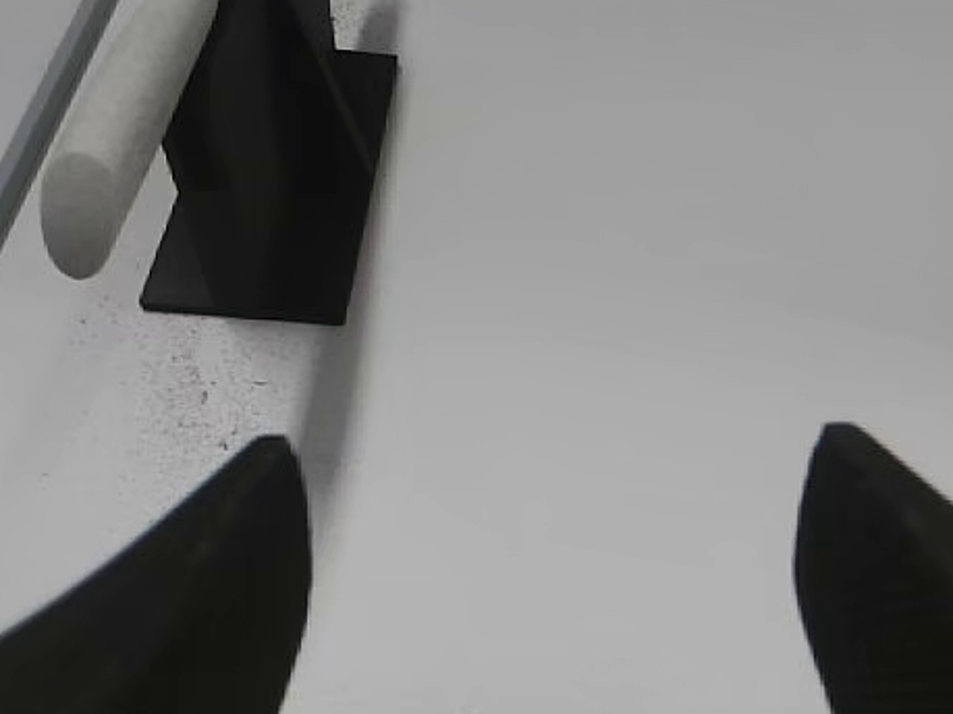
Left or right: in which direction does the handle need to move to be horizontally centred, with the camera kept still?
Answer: right
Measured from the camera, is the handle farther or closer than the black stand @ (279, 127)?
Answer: closer
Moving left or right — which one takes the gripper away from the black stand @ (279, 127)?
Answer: right
